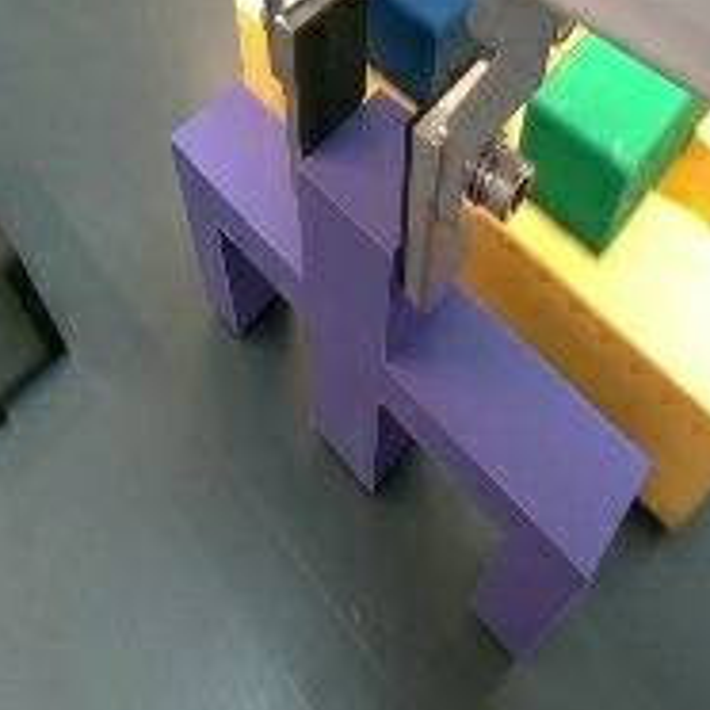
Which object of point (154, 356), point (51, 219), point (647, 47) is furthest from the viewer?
point (51, 219)

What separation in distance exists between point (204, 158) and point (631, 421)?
0.156m

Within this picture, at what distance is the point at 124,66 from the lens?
316mm

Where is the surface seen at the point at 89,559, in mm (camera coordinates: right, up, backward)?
(-93, -54, -207)

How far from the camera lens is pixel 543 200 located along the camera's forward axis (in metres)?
0.202

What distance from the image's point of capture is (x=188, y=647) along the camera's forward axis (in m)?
0.196

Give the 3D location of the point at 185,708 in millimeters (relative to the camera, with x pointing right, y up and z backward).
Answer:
(-54, -84, -188)

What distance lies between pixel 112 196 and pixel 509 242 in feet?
0.607

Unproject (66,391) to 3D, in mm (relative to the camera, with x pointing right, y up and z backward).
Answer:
(-115, -11, -234)

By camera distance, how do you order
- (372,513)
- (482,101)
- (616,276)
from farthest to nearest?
(372,513), (616,276), (482,101)

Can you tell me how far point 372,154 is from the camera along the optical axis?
151 millimetres

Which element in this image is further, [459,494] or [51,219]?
[51,219]

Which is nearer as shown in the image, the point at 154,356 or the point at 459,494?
the point at 459,494

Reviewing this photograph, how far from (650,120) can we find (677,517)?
0.324 feet

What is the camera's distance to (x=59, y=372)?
0.238 metres

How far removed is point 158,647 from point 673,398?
173mm

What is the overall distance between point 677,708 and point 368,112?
6.65 inches

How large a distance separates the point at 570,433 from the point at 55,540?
0.573ft

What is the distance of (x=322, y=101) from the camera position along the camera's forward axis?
147 mm

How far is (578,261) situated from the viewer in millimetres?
194

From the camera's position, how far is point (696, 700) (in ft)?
0.629

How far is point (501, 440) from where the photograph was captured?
0.157 meters
